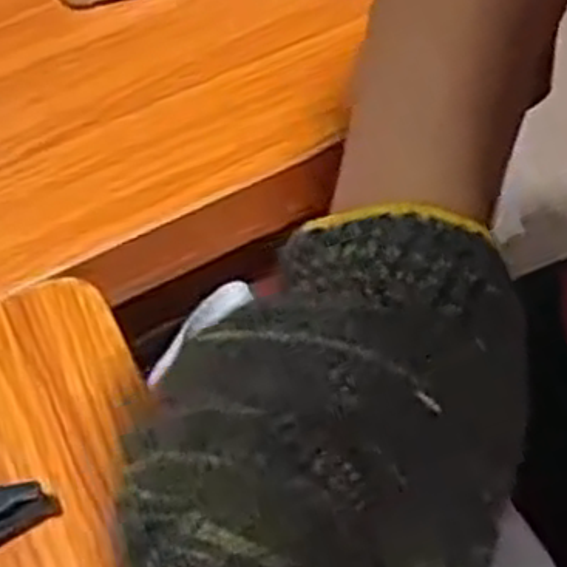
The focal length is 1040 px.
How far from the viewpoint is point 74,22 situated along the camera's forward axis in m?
0.424

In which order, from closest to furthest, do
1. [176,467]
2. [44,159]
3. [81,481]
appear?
[176,467], [81,481], [44,159]

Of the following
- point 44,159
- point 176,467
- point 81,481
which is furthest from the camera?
point 44,159

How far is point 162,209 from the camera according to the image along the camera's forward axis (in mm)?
363

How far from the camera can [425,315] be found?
22.6cm

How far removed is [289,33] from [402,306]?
0.209 m

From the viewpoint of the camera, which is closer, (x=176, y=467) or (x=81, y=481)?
(x=176, y=467)

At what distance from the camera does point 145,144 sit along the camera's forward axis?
1.254ft

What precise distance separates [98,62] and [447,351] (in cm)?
24.1

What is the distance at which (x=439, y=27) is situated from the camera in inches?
11.06

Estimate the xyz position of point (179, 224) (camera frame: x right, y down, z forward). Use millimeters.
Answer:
(-36, -21, 365)

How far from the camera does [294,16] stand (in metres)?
0.414

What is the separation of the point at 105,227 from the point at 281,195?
6.4 centimetres

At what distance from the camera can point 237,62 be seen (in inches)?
15.80

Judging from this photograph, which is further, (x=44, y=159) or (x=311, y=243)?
(x=44, y=159)

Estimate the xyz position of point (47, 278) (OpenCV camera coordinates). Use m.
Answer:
(-0.080, -0.002, 0.353)

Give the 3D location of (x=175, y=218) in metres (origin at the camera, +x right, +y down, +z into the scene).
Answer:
(-0.038, -0.023, 0.362)

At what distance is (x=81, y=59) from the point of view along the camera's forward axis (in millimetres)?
413

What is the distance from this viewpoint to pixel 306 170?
0.374 meters

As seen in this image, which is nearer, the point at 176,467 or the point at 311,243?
the point at 176,467

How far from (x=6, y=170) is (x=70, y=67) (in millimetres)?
56

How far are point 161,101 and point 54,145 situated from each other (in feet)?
0.142

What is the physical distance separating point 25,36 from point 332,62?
0.130 meters
